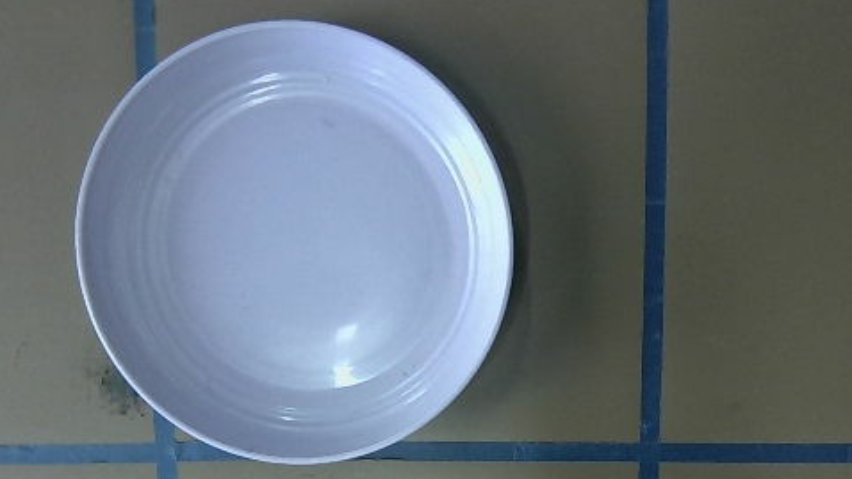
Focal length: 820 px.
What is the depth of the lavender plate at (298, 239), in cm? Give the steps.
Real size ≈ 20.0 cm
Opposite edges: (294, 22), (294, 463)
Size in the image = 463 - 22 = 441 px
Depth = focal length · real size / size in the image = 820 · 20.0 / 441 = 37.2 cm
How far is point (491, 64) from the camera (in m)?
0.391
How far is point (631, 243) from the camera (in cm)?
39.9
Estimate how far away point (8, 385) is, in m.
0.411
